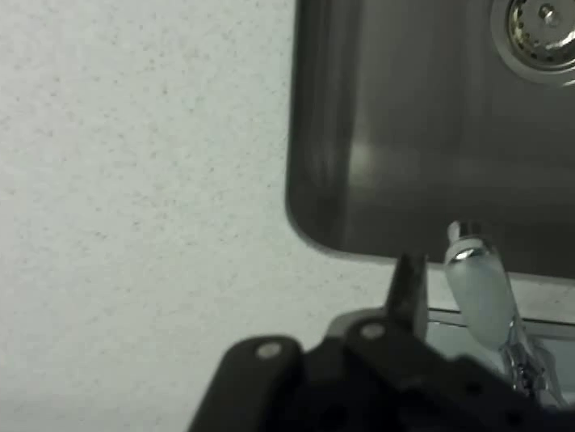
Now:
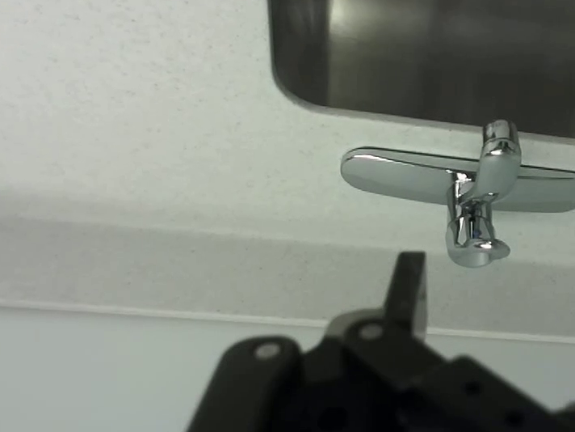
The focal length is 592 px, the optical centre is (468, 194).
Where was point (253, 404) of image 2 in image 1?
on the gripper
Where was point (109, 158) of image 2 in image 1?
[56, 333]
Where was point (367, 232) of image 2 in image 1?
out of view
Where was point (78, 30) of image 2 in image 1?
[50, 150]
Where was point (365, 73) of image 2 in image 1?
[389, 224]
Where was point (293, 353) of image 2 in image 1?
on the gripper
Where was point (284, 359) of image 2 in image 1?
on the gripper
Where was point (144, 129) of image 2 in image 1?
[110, 289]
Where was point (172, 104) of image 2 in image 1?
[152, 251]
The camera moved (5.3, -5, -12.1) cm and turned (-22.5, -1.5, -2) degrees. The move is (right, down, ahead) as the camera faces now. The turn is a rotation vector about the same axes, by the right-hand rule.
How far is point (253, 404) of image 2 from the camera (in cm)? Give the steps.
In image 1: it moves with the camera, so can't triangulate
Depth ~ 9.4 cm
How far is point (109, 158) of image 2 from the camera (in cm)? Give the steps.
In image 1: (56, 333)
Lens distortion: small
With the camera's turn undone = (56, 333) rotated by (22.5, 1.5, 2) degrees = (82, 83)
Parallax in y = 83 - 158 = -75 px
Pixels from centre = 83 - 194 = -111 px
Depth = (focal length * move down - pixels from centre * move ahead) / parallax = (592 * (-5) - (-111) * (-12.1)) / (-75) = (-2960 - 1343.1) / (-75) = -4303.1 / (-75) = 57.4 cm
